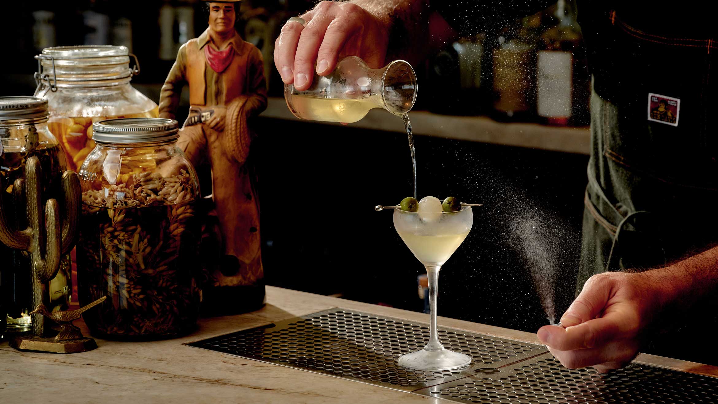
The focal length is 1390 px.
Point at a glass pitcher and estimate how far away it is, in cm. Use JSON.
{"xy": [355, 92], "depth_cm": 147.0}
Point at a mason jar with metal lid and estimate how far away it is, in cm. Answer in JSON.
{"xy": [139, 232], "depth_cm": 147.9}
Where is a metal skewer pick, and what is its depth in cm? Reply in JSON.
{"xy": [383, 207], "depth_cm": 141.7}
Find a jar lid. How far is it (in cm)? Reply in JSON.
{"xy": [86, 63], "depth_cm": 166.8}
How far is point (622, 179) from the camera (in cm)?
181.9
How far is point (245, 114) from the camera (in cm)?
163.9
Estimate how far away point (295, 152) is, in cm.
246.7
